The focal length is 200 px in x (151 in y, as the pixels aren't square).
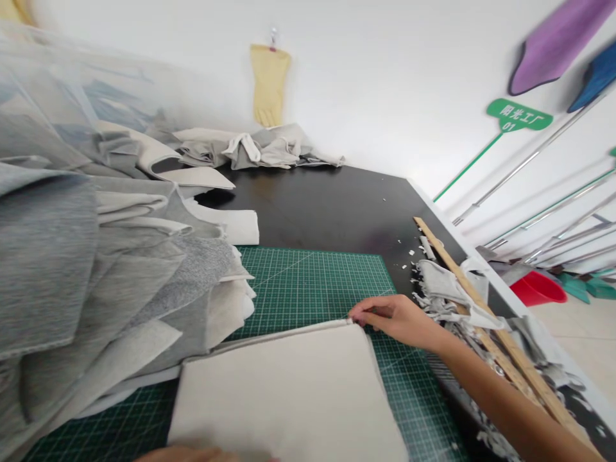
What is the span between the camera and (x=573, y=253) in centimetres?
147.6

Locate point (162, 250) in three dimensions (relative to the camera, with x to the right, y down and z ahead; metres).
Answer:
(-0.137, 0.024, 0.208)

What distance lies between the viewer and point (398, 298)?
264mm

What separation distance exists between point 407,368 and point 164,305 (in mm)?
321

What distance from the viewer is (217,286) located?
0.878ft

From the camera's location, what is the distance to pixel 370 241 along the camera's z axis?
3.295 feet

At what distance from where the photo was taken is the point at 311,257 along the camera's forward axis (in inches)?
16.04

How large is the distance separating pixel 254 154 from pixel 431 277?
726 mm

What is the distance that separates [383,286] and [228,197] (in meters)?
0.51

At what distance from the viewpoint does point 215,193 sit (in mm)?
584

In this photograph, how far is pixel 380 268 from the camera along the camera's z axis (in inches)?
16.26

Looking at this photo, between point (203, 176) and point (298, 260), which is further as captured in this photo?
point (203, 176)

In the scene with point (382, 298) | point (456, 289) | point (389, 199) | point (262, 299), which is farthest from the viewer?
point (389, 199)

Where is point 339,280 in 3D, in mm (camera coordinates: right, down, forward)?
(61, 125, 370)

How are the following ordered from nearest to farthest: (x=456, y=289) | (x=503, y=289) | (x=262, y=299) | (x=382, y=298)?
(x=382, y=298), (x=262, y=299), (x=456, y=289), (x=503, y=289)

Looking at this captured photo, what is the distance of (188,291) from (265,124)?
91.8 centimetres

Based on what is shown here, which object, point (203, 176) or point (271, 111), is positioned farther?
point (271, 111)

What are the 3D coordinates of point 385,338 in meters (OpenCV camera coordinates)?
(0.119, 0.219, 0.290)

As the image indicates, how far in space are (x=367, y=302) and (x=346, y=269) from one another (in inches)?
4.70

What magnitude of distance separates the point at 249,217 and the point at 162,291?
279mm

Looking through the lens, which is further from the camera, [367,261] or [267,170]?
[267,170]

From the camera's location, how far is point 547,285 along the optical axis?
126.0 centimetres

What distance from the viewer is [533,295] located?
1275mm
